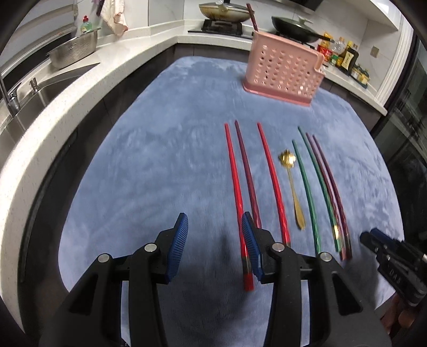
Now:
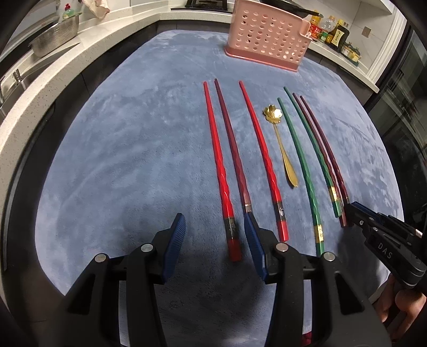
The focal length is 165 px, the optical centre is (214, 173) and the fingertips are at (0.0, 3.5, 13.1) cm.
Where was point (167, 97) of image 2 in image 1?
[191, 138]
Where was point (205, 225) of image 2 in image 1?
[226, 262]
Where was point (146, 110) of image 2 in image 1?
[171, 151]
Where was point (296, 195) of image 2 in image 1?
[302, 235]
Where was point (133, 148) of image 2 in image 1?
[162, 190]
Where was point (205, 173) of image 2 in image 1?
[227, 218]
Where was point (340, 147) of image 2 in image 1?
[346, 186]
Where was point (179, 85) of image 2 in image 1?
[202, 125]
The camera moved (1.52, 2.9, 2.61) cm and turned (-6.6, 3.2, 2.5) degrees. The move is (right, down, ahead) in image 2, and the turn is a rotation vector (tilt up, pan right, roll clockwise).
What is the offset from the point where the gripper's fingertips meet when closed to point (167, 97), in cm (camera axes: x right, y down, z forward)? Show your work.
Match in image 1: (191, 138)
Lens distortion: too large to triangulate
Depth ≈ 20.6 cm
Right of the camera ≈ -6.6 cm
Down from the camera ≈ -10.7 cm
Offset = (right, down, depth) - fingertips = (-6.6, -10.7, 20.6) - (0.0, 3.5, 13.1) = (-6.6, -14.2, 7.5) cm
Between the fingers? no
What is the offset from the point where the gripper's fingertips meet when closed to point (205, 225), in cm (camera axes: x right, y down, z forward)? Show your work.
Match in image 1: (226, 262)
Lens distortion: too large to triangulate
Depth ≈ 13.9 cm
Right of the camera = (x - centre x) × depth / focal length = (205 - 214) × 13.9 / 165 = -0.8 cm
Down from the camera = (y - centre y) × depth / focal length = (225 - 173) × 13.9 / 165 = 4.4 cm
Offset = (right, down, depth) - fingertips = (-0.8, 4.4, 13.9) - (0.0, 3.5, 13.1) = (-0.8, 0.9, 0.8) cm
Between the fingers? maybe
